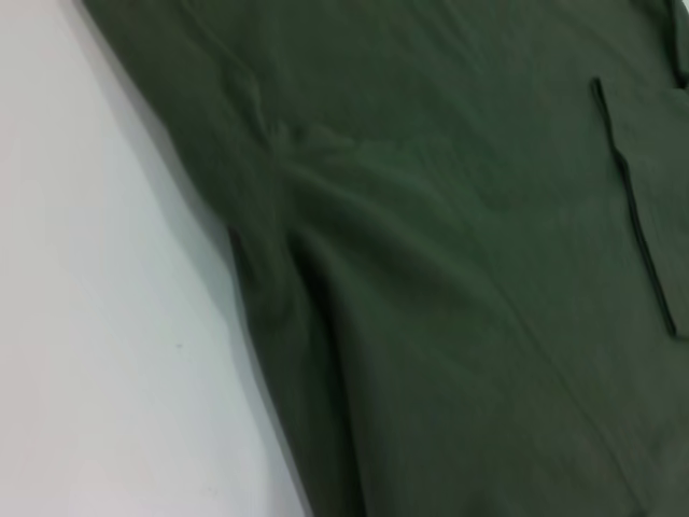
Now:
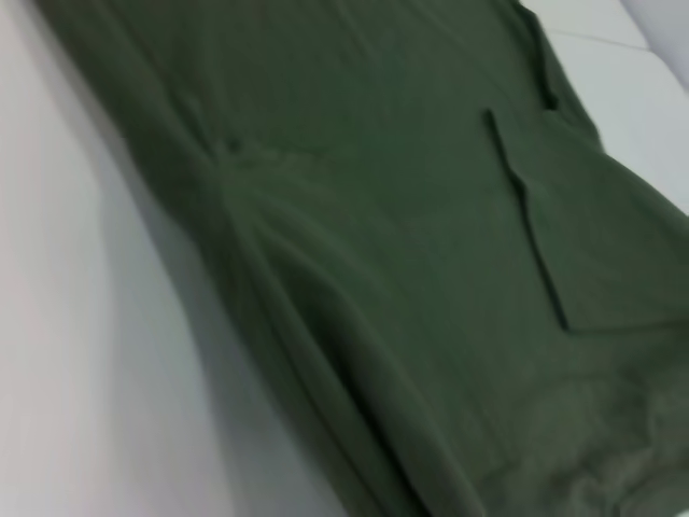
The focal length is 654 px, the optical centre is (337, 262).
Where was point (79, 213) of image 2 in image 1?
[154, 312]
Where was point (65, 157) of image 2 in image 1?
[139, 244]
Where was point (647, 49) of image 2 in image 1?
out of view
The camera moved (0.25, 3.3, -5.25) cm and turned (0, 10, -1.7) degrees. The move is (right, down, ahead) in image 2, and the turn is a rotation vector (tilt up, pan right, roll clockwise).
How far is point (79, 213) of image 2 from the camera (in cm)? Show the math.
Same point in image 1: (154, 312)
Lens distortion: small
Corrected for the turn = (154, 312) rotated by (0, -10, 1.7) degrees = (22, 308)
Disparity in y = 308 - 213 = 95 px
Pixels from centre = 308 - 262 = 46 px
Depth = (focal length * move down - pixels from centre * move ahead) / disparity = (654 * 3.3 - 46 * (-5.25)) / 95 = (2158.2 - (-241.5)) / 95 = 2399.7 / 95 = 25.3 cm
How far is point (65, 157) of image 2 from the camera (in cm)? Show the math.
Same point in image 1: (139, 244)
Lens distortion: small
Corrected for the turn = (139, 244) rotated by (0, -10, 1.7) degrees = (7, 235)
Disparity in y = 235 - 157 = 78 px
Pixels from centre = 235 - 262 = -27 px
Depth = (focal length * move down - pixels from centre * move ahead) / disparity = (654 * 3.3 - (-27) * (-5.25)) / 78 = (2158.2 - 141.75) / 78 = 2016.45 / 78 = 25.9 cm
